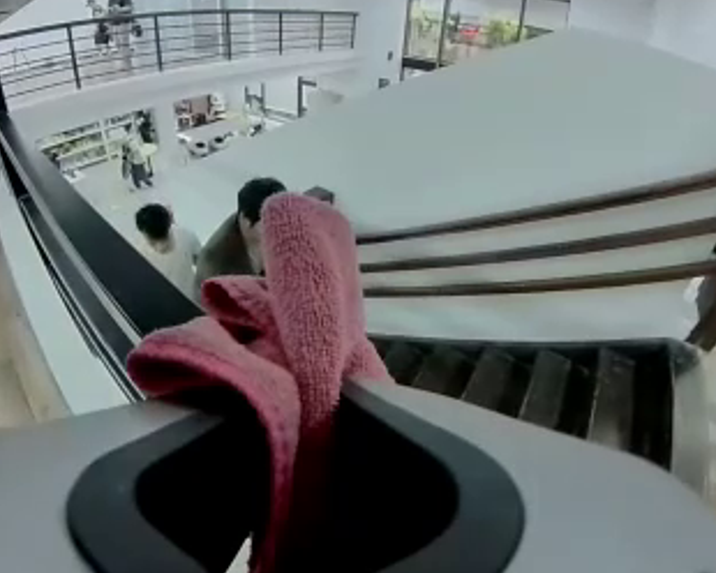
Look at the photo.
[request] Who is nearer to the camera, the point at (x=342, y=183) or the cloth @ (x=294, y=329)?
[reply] The cloth @ (x=294, y=329), by the look of it.
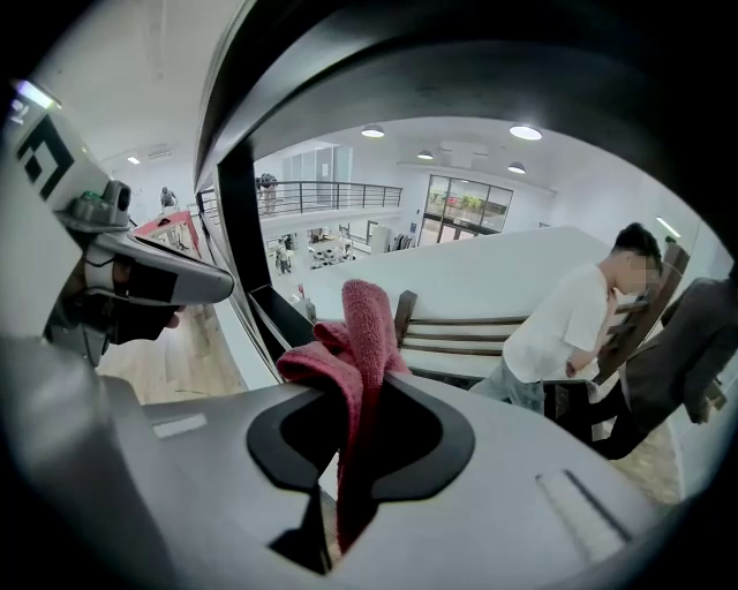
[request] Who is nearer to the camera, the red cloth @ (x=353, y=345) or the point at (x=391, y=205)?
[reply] The red cloth @ (x=353, y=345), by the look of it.
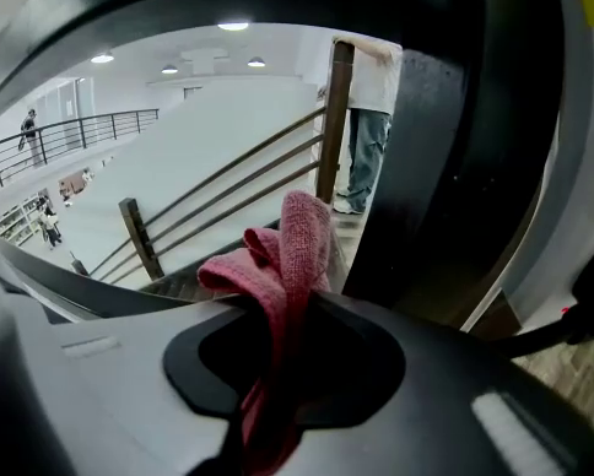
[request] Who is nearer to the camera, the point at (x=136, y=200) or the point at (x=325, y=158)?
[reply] The point at (x=325, y=158), by the look of it.
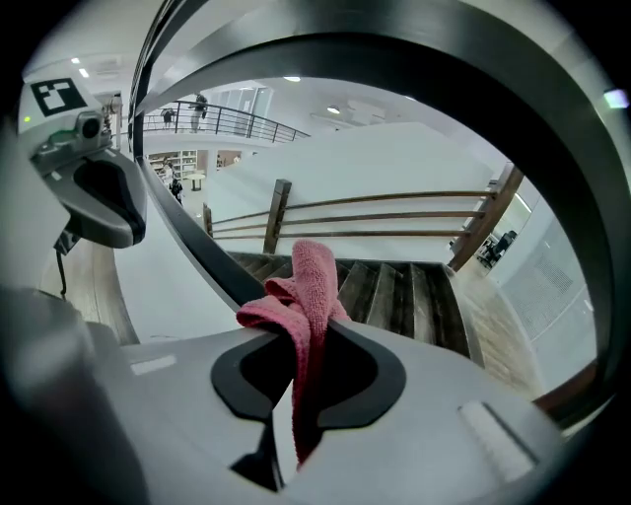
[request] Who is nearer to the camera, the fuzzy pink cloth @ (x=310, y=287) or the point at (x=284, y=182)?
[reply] The fuzzy pink cloth @ (x=310, y=287), by the look of it.
